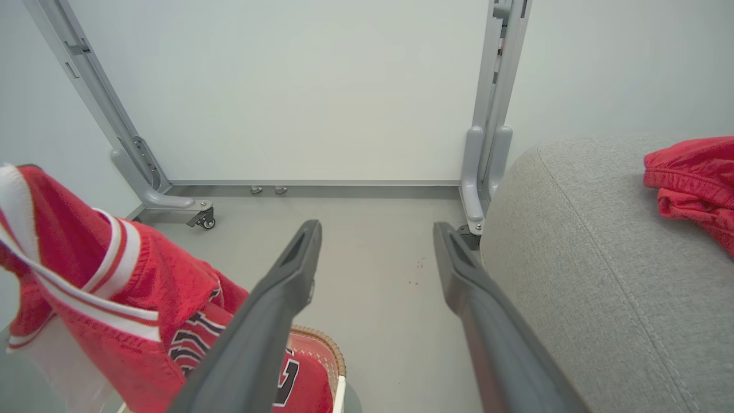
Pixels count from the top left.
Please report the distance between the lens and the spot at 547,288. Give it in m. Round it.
0.28
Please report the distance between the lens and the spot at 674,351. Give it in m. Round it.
0.17
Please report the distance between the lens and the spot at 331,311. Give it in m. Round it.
0.58
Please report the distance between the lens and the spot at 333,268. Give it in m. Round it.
0.67
